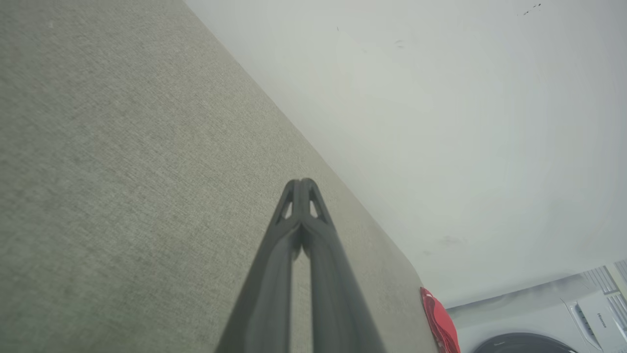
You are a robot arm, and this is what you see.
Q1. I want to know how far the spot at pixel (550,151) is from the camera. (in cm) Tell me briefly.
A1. Approximately 68 cm.

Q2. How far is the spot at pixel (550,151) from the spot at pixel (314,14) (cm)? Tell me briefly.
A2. About 77 cm apart.

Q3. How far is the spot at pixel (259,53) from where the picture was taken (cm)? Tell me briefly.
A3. 56 cm from the camera.

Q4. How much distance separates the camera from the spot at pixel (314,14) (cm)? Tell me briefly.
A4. 51 cm, roughly.

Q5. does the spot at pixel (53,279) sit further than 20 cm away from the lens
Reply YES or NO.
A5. NO

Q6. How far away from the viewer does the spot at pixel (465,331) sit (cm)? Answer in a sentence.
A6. The depth is 118 cm.

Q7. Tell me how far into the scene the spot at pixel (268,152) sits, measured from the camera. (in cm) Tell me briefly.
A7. Roughly 31 cm.

